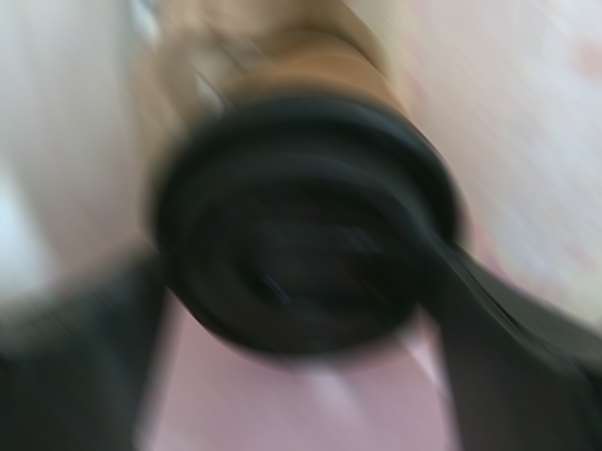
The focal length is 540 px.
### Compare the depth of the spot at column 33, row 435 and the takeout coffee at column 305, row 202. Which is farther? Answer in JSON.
{"estimate": "takeout coffee at column 305, row 202"}

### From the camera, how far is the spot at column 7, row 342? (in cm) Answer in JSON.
{"estimate_cm": 8.1}

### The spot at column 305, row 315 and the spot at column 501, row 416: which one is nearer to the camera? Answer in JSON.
{"estimate": "spot at column 501, row 416"}

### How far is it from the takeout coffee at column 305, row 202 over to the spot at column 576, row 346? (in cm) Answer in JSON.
{"estimate_cm": 7.1}

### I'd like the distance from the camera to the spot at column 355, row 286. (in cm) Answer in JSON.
{"estimate_cm": 14.6}

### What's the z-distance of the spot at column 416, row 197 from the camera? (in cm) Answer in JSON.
{"estimate_cm": 13.2}

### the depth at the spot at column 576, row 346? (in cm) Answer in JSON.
{"estimate_cm": 7.5}

